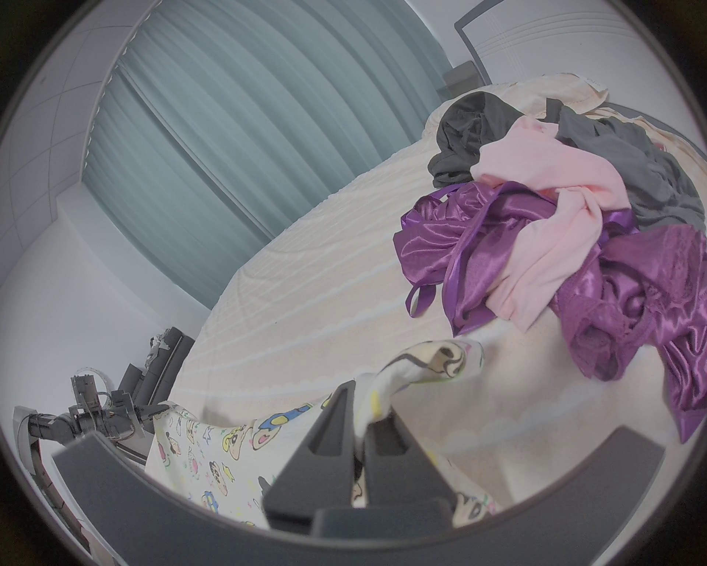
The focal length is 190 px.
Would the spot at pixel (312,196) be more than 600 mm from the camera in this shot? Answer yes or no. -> Yes.
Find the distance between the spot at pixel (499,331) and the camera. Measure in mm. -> Approximately 132 mm.
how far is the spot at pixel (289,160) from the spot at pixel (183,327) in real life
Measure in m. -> Approximately 2.219 m.
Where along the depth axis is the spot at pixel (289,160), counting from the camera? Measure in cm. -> Approximately 109.7 cm.
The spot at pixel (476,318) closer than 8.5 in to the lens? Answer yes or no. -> Yes.
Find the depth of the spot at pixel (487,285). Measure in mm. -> Approximately 118 mm.
